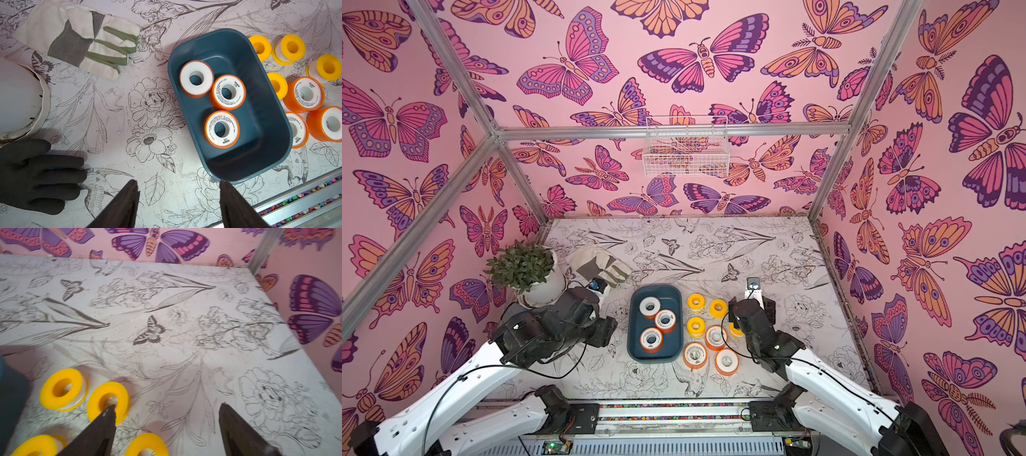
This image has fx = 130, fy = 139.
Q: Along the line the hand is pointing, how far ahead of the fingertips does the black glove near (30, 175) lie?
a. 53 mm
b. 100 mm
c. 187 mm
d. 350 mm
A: b
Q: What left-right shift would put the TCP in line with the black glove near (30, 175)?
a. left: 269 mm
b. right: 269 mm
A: a
